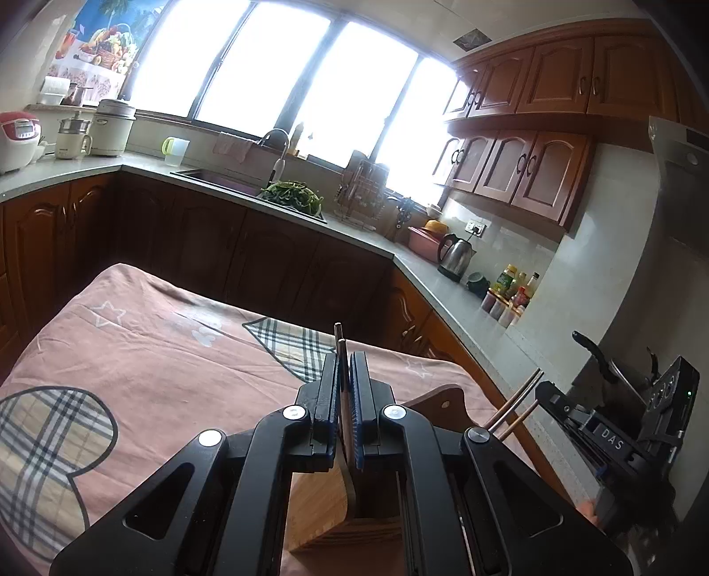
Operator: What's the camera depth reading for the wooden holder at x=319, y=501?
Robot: 0.14 metres
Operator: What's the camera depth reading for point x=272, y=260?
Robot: 1.22 metres
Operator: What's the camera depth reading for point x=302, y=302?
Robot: 1.34 metres
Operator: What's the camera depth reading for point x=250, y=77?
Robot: 1.40 metres
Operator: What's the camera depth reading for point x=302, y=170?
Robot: 1.55 metres
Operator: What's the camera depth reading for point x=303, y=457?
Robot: 0.07 metres
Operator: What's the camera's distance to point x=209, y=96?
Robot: 1.40 metres
